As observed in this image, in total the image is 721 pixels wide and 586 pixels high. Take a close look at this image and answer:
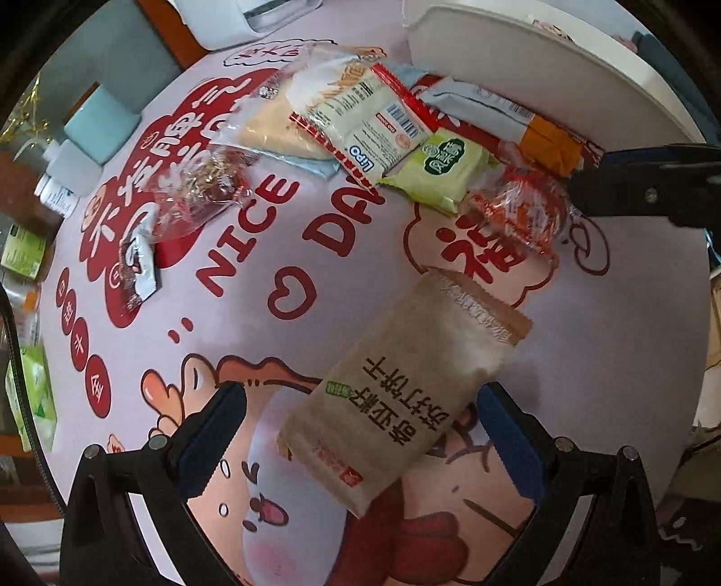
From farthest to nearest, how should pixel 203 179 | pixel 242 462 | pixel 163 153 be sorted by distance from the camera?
pixel 163 153 > pixel 203 179 > pixel 242 462

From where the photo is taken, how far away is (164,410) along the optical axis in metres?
0.146

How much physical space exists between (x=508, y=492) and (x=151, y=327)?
0.835 ft

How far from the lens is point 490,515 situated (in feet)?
0.344

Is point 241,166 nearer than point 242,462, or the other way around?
point 242,462

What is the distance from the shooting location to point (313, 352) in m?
0.142

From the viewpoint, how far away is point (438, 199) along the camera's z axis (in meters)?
0.140

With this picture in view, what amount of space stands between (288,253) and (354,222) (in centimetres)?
4.3

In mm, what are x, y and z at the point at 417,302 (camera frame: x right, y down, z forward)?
(27, -1, 126)

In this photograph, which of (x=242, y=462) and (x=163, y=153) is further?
(x=163, y=153)

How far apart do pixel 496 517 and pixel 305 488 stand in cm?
10.7

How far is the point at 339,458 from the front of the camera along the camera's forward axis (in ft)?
0.371

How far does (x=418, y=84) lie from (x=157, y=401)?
334 mm

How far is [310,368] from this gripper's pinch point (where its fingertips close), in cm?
2.7

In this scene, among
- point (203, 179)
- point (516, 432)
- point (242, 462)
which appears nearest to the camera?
point (516, 432)

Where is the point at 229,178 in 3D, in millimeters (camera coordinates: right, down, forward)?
(-88, -87, 160)

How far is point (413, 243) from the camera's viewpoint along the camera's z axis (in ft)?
0.491

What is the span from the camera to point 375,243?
153 mm

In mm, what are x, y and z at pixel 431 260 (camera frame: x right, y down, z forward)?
(40, -25, 145)

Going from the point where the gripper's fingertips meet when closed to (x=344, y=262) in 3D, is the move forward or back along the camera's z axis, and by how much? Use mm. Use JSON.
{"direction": "forward", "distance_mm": 22}

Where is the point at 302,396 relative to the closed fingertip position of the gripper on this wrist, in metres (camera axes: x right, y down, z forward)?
(-0.029, 0.013, 0.006)

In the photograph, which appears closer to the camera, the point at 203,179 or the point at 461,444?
the point at 461,444

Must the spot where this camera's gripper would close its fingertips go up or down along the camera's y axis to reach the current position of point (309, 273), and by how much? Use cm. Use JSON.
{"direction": "up", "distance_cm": 5.3}

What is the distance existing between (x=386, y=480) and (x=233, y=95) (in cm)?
38.3

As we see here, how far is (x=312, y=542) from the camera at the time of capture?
4.48 inches

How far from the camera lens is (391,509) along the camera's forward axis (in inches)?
4.52

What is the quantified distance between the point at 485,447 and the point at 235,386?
12.1 centimetres
